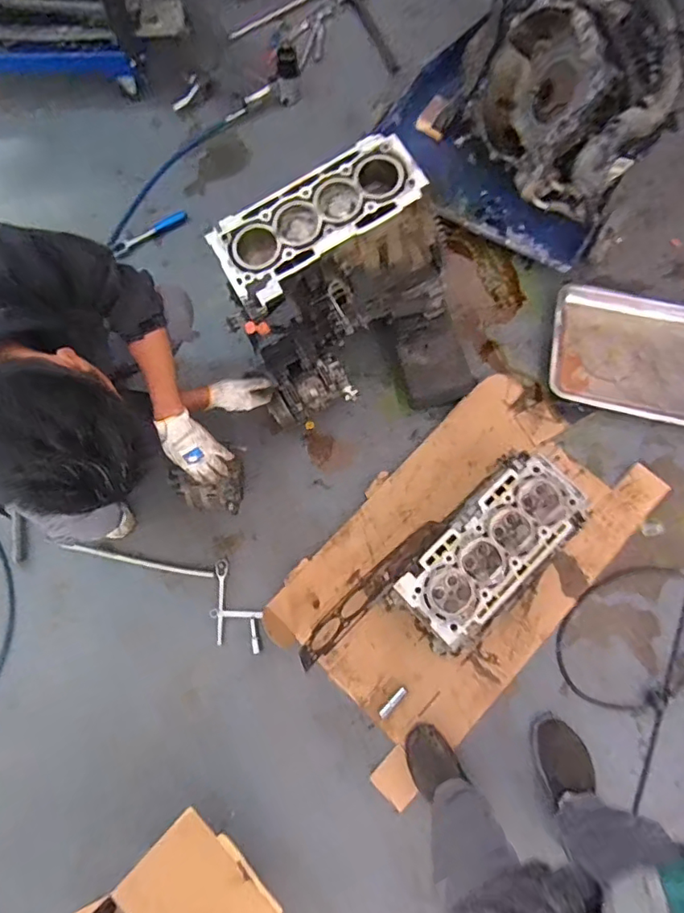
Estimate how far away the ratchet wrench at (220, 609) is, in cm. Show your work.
Edge pixels: (221, 559), (221, 645)
Actual size across the view ≈ 20.9 cm
Apparent size = 645 - 559 = 86 px
Focal length ≈ 530 px
Distance from the camera = focal length * actual size / apparent size = 530 * 20.9 / 86 = 128.8 cm
